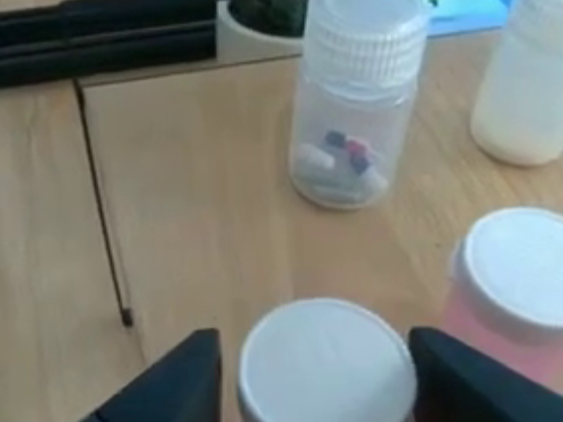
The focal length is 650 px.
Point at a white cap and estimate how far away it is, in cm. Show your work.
Location: (327, 373)
Opposite edges: (239, 388), (415, 388)
Span in pixels = 415 - 239 = 176 px
True span ~ 2.5 cm
Depth = focal length * true span / span in pixels = 650 * 2.5 / 176 = 9.2 cm
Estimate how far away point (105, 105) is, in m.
0.231
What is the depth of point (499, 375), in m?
0.086
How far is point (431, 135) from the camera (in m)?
0.231
